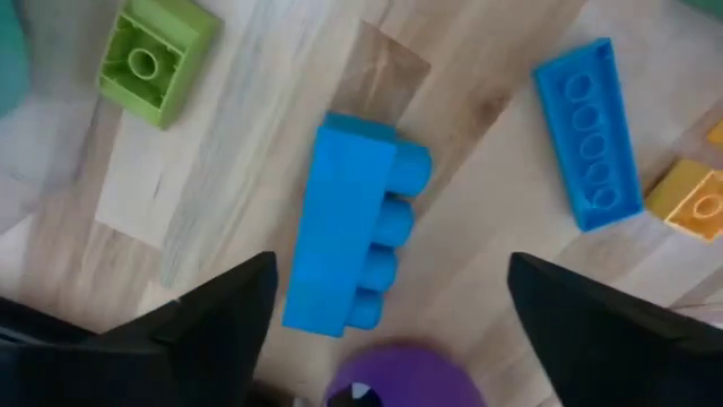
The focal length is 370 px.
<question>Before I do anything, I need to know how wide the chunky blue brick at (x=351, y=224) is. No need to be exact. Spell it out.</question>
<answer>six centimetres</answer>
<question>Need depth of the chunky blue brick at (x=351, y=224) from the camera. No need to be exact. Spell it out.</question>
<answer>nineteen centimetres</answer>
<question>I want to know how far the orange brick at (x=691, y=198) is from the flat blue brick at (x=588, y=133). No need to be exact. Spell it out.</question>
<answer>six centimetres</answer>
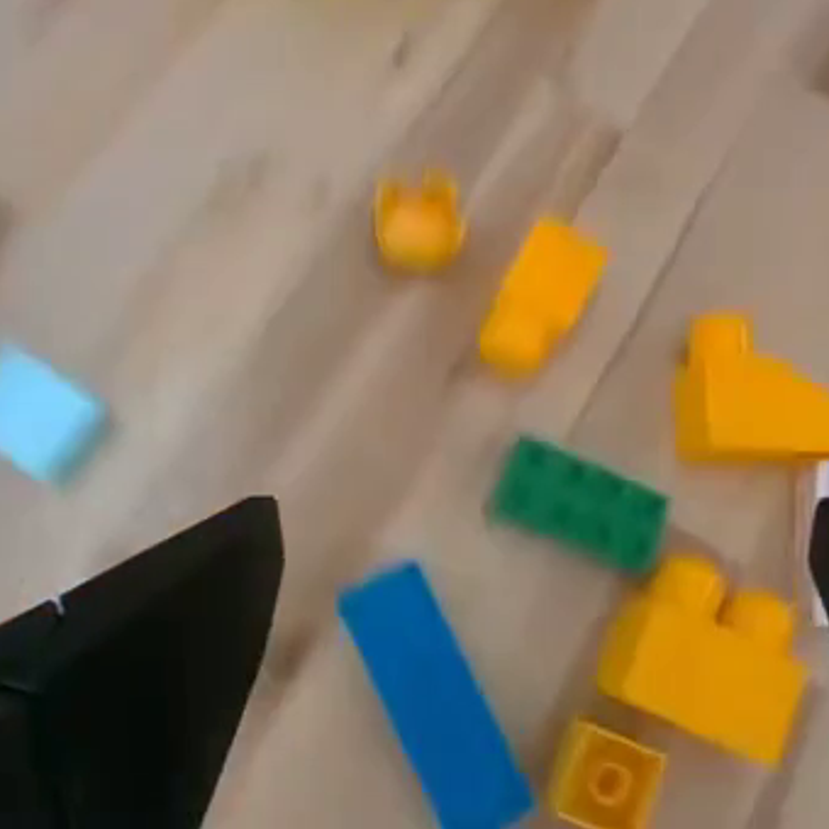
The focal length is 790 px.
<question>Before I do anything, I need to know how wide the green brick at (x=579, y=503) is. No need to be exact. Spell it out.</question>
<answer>three centimetres</answer>
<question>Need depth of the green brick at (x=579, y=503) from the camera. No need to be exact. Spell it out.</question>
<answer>twenty-nine centimetres</answer>
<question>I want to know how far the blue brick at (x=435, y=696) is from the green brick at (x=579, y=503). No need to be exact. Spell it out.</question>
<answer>nine centimetres</answer>
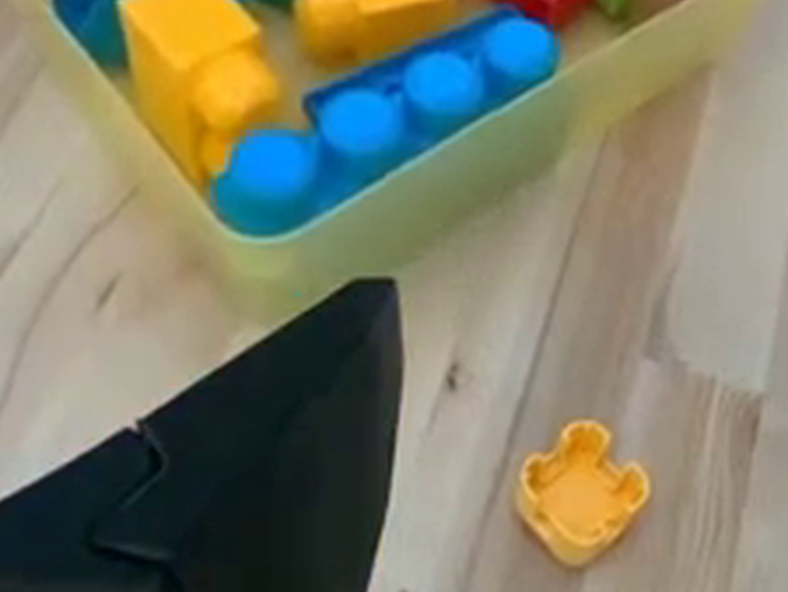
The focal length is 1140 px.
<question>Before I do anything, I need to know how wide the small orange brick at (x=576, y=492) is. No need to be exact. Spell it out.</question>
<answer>four centimetres</answer>
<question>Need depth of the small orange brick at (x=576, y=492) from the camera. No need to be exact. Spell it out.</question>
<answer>thirty-five centimetres</answer>
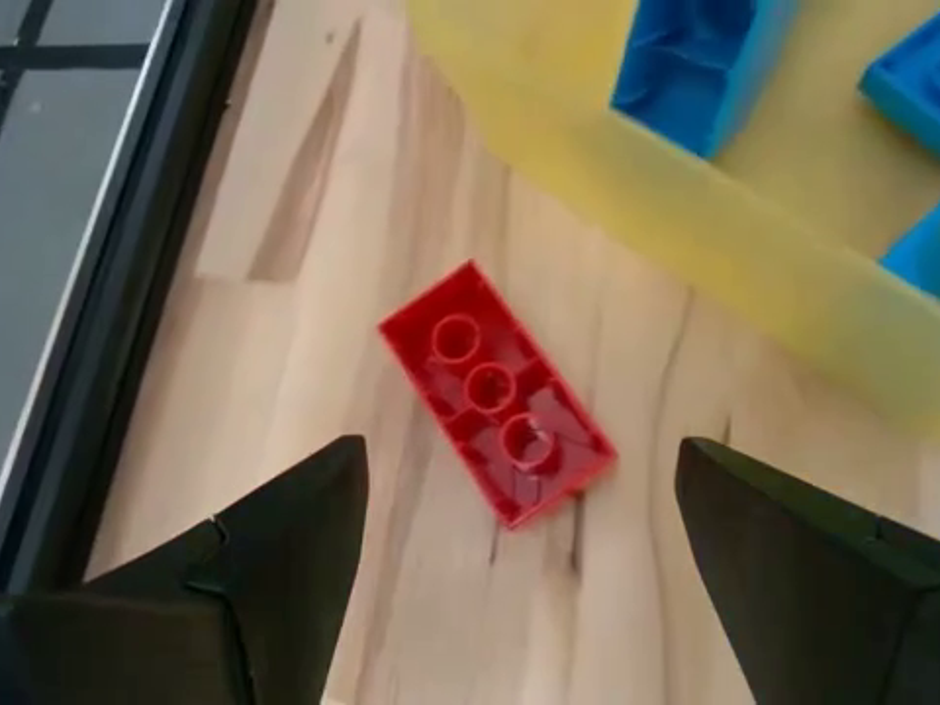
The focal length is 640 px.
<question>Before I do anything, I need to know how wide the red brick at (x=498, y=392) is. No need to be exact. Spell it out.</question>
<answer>three centimetres</answer>
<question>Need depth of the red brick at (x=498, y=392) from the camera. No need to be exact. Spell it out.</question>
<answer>sixteen centimetres</answer>
